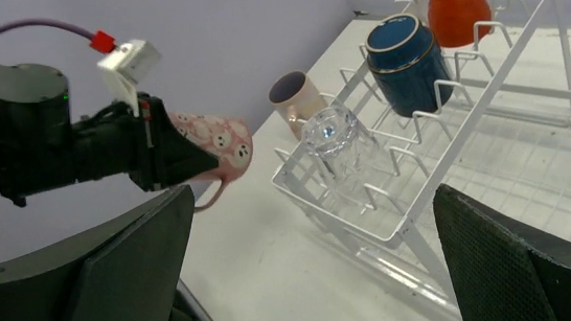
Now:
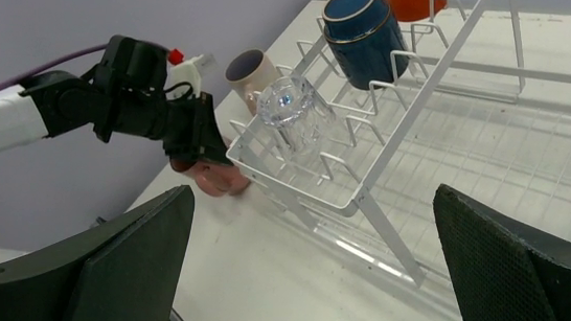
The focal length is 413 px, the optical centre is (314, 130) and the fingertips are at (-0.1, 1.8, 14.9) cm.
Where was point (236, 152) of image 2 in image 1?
[281, 178]
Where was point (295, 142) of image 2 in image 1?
[338, 171]
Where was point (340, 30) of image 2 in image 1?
[383, 60]
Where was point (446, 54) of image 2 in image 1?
[491, 83]
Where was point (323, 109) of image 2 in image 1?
[366, 138]
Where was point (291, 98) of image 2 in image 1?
[335, 129]
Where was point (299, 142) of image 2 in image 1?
[342, 172]
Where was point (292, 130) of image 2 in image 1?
[335, 159]
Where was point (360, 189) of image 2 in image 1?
[404, 222]
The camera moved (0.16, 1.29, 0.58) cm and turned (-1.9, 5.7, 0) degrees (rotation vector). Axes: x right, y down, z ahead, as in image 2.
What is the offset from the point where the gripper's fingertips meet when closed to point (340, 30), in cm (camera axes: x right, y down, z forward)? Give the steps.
Same point in image 1: (383, 60)
Lens distortion: small
Corrected for the turn = (383, 60) rotated by (1.9, -5.7, 0) degrees = (342, 47)
Parallax in y = 47 - 30 = 17 px
Pixels from centre = 47 - 130 = -83 px
Depth = (focal length * move down - pixels from centre * move ahead) / parallax = (413 * 1.29 - (-83) * 0.58) / 17 = (532.77 - (-48.14)) / 17 = 580.91 / 17 = 34.2 cm
Right of the camera = (x - centre x) * depth / focal length = (340 - 314) * 34.2 / 413 = 2.2 cm
Down from the camera = (y - centre y) * depth / focal length = (30 - 130) * 34.2 / 413 = -8.3 cm
Offset = (right, down, depth) - fingertips = (2.2, -8.3, 34.2) - (-0.1, 1.8, 14.9) = (2.3, -10.1, 19.3) cm
Between the fingers? no
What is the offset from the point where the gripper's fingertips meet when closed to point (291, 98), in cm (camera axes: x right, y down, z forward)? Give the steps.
Same point in image 1: (335, 129)
Lens distortion: small
Corrected for the turn = (335, 129) rotated by (1.9, -5.7, 0) degrees = (294, 115)
Parallax in y = 115 - 98 = 17 px
Pixels from centre = 115 - 130 = -15 px
Depth = (focal length * move down - pixels from centre * move ahead) / parallax = (413 * 1.29 - (-15) * 0.58) / 17 = (532.77 - (-8.7)) / 17 = 541.47 / 17 = 31.9 cm
Right of the camera = (x - centre x) * depth / focal length = (291 - 314) * 31.9 / 413 = -1.8 cm
Down from the camera = (y - centre y) * depth / focal length = (98 - 130) * 31.9 / 413 = -2.5 cm
Offset = (right, down, depth) - fingertips = (-1.8, -2.5, 31.9) - (-0.1, 1.8, 14.9) = (-1.7, -4.3, 17.0) cm
Between the fingers? no
